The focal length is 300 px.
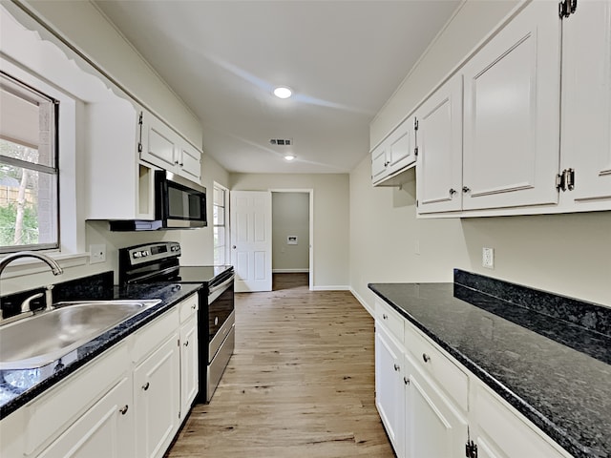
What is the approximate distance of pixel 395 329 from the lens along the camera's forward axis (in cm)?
164

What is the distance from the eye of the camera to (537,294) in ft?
4.50

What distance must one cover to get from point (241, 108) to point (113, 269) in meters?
1.73

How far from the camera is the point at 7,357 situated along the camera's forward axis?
45.3 inches

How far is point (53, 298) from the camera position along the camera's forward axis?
4.95 ft

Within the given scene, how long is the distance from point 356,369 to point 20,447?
7.93ft

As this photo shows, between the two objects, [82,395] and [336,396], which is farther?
[336,396]

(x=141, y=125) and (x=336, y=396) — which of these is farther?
(x=336, y=396)

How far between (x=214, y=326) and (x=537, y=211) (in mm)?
2214

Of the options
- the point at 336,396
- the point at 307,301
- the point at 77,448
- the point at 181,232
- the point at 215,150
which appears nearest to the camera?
the point at 77,448

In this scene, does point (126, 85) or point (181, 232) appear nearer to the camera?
point (126, 85)

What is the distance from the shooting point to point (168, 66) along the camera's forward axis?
6.74ft

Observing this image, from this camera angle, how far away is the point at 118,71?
5.61 feet

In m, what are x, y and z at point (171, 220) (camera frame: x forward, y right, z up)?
(2.09, -0.95, 0.06)

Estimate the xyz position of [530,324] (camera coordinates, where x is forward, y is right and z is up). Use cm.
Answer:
(123, 93, -40)

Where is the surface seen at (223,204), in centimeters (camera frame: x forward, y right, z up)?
(573, -159, 47)

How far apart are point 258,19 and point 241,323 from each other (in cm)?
347

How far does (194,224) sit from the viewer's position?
2521mm

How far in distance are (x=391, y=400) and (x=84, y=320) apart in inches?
68.1

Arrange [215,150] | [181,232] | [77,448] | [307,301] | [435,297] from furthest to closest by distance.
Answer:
1. [307,301]
2. [215,150]
3. [181,232]
4. [435,297]
5. [77,448]

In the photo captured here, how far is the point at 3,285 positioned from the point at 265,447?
5.25ft

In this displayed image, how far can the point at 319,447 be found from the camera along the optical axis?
5.88 ft

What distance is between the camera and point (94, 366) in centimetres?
104
